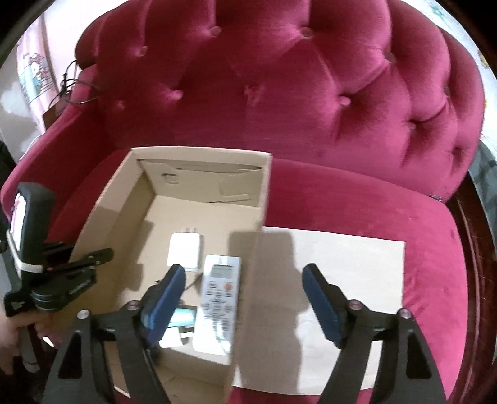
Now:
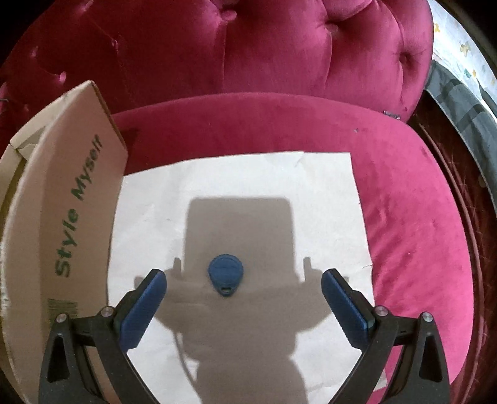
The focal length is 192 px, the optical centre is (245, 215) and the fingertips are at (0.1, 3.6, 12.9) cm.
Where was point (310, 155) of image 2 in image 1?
[381, 241]
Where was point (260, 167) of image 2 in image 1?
[355, 245]
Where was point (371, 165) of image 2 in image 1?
[414, 246]
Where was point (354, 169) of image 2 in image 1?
[404, 249]
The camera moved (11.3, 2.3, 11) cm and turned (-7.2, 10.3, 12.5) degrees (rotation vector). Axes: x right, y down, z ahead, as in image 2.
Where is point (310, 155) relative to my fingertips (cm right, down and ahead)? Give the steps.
Same point in image 1: (381, 241)
Lens distortion: too large to triangulate
Depth by eye: about 18.7 cm
Right of the camera: about 6.8 cm
Down from the camera: about -6.3 cm
Offset = (right, down, depth) - fingertips = (6.8, -6.3, 18.7) - (0.1, 3.6, 12.9) = (6.7, -9.9, 5.8) cm
Between the fingers? no
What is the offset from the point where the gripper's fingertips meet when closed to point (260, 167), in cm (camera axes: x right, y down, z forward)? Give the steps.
Same point in image 1: (355, 245)
Lens distortion: too large to triangulate
Depth by eye: about 18.2 cm
Right of the camera = (x - centre x) * depth / focal length = (260 - 245) * 18.2 / 192 = 1.4 cm
Down from the camera = (y - centre y) * depth / focal length = (167 - 215) * 18.2 / 192 = -4.5 cm
Offset = (right, down, depth) - fingertips = (1.4, -4.5, 18.2) - (0.1, 3.6, 12.9) = (1.3, -8.1, 5.3) cm
Between the fingers? no
